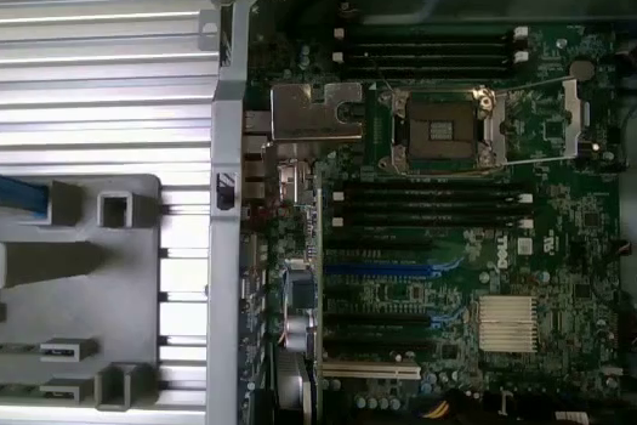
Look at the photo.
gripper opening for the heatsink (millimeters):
46
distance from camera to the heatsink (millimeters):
379
